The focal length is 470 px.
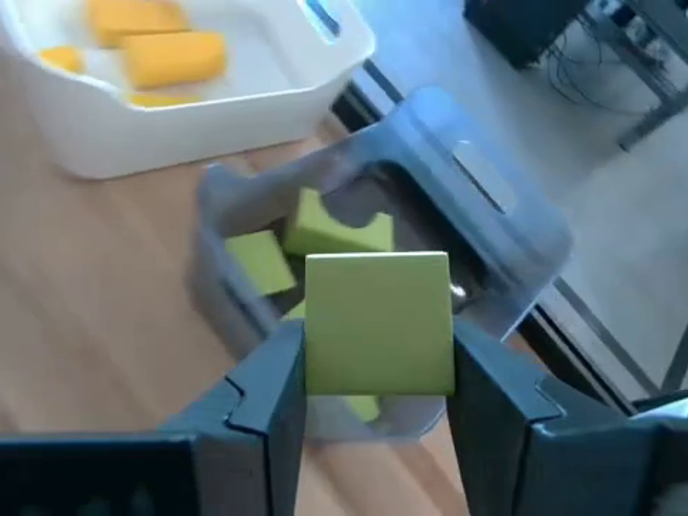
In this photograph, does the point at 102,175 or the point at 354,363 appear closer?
the point at 354,363

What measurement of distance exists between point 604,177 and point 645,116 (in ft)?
2.524

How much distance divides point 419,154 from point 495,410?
27.4cm

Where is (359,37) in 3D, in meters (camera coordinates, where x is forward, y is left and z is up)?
(0.297, -0.009, 0.140)

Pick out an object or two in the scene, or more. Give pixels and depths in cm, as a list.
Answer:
- light green block (379, 321): 9.7 cm

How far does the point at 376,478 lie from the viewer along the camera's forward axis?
24.1 cm

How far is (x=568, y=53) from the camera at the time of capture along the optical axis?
275.0cm

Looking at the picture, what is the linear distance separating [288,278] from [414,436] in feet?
0.356

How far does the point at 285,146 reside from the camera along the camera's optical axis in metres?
0.327

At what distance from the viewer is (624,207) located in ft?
7.305

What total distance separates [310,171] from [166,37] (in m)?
0.127

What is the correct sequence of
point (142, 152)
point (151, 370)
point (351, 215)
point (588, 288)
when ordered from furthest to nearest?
point (588, 288)
point (351, 215)
point (142, 152)
point (151, 370)

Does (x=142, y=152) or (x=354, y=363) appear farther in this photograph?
(x=142, y=152)

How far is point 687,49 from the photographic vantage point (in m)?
2.181

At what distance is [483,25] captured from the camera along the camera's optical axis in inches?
97.39

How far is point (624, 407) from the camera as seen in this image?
0.320 meters

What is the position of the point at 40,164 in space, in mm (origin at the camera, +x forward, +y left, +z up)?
(240, 161, 50)

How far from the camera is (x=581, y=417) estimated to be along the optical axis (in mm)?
64
